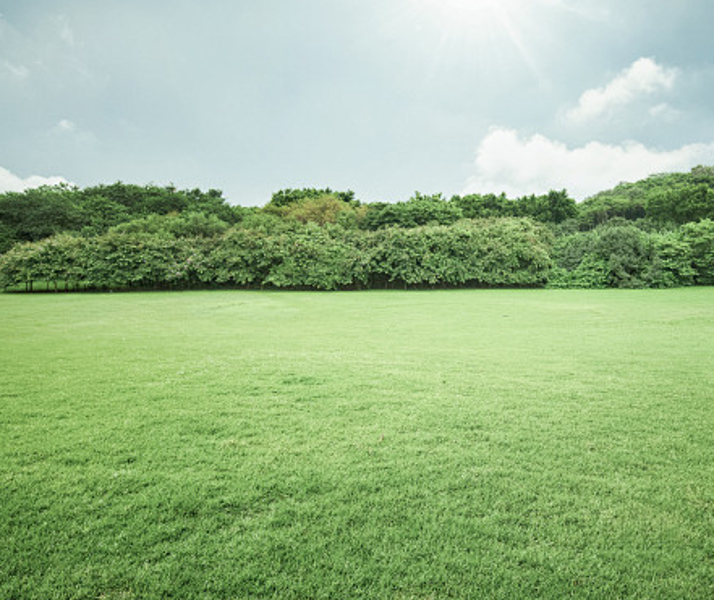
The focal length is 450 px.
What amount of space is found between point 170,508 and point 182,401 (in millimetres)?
2823

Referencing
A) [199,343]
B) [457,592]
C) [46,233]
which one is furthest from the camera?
[46,233]

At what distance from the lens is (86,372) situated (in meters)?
7.77

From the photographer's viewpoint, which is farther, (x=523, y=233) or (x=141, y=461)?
(x=523, y=233)

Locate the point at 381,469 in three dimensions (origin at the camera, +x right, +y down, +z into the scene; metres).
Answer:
(0.23, 1.58, 4.19)

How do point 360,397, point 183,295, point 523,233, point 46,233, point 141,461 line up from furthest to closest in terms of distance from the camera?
point 46,233 > point 523,233 > point 183,295 > point 360,397 > point 141,461

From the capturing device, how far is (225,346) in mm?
10416

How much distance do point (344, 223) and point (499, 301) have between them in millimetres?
30691

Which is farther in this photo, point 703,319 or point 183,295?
point 183,295

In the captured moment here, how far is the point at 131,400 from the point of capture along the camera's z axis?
20.5 ft

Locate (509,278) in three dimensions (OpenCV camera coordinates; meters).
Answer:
(12.03, -1.69, 35.15)

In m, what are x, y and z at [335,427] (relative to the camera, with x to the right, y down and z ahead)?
(-0.25, 1.49, 5.26)

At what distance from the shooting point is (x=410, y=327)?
13.9m

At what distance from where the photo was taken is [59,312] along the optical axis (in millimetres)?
17913

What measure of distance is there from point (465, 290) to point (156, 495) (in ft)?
102

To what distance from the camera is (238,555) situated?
9.75ft

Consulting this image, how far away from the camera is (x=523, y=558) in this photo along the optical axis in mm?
2941

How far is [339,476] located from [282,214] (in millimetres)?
59128

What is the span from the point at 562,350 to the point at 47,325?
14.7 m

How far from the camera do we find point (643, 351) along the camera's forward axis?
9.81m

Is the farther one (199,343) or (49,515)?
(199,343)

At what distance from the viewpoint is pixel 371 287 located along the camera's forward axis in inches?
1408

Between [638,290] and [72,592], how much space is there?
36.7 m
